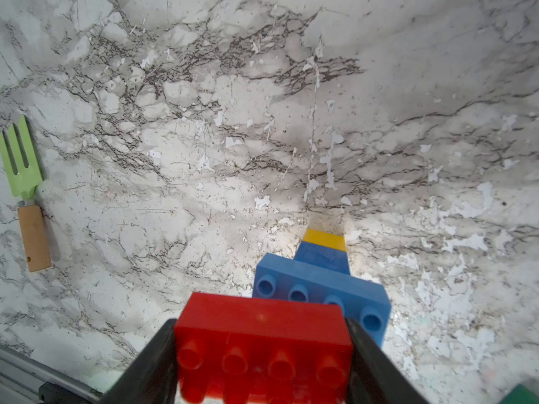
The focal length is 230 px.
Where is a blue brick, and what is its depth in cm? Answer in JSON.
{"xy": [292, 280], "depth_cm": 10.3}
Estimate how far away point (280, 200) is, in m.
0.210
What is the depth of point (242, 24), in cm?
20.3
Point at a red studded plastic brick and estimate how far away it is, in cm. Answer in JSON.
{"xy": [262, 351], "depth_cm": 7.1}
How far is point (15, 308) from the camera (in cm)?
36.7
